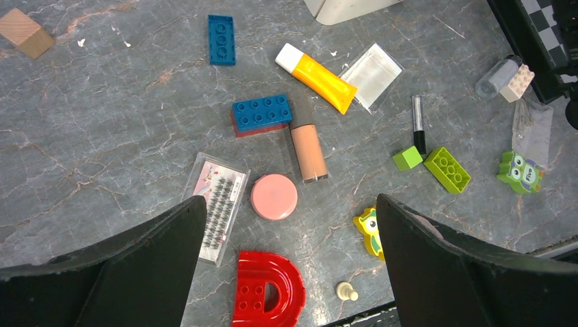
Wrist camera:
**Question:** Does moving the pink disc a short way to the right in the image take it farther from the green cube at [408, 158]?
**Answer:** no

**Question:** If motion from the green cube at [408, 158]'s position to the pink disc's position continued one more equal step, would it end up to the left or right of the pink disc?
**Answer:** left

